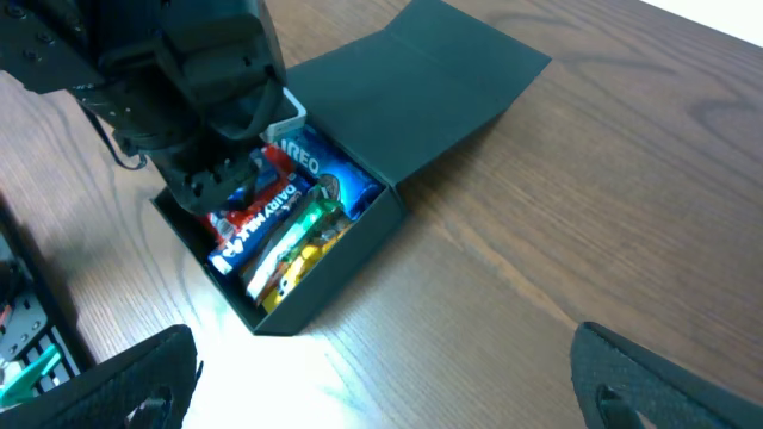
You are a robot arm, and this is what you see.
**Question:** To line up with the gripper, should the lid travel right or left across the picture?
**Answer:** Left

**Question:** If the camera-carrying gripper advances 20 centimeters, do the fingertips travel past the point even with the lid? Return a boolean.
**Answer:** False

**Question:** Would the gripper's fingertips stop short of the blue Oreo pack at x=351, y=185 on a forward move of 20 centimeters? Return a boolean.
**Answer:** True

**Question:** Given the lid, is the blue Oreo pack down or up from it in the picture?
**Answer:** Down

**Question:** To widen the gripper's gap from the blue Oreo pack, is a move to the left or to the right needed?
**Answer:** Right

